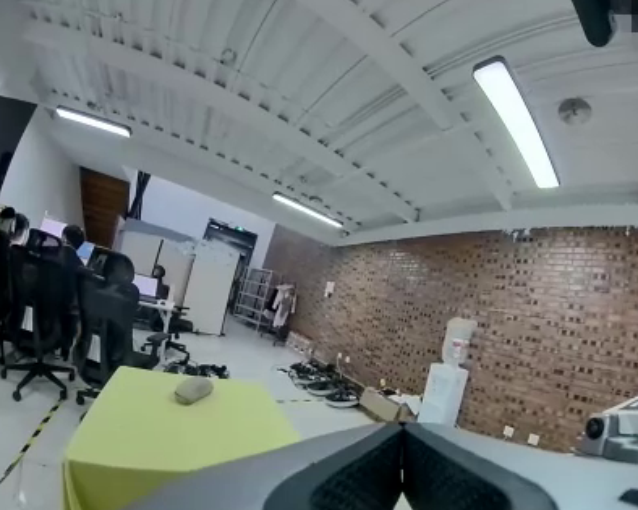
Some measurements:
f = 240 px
What's the distance to the spot at (297, 314) from the camera position?
(A) 11.26 meters (B) 3.12 meters (C) 5.93 meters
C
In three-dimensional space, how far apart are the spot at (439, 272) and the spot at (520, 253)?
(A) 1.04 meters (B) 5.29 meters (C) 3.08 meters (D) 1.79 meters
A
please estimate depth for the case at (195, 391)
(A) 0.23 meters (B) 0.74 meters (C) 0.41 meters (D) 0.12 meters
B
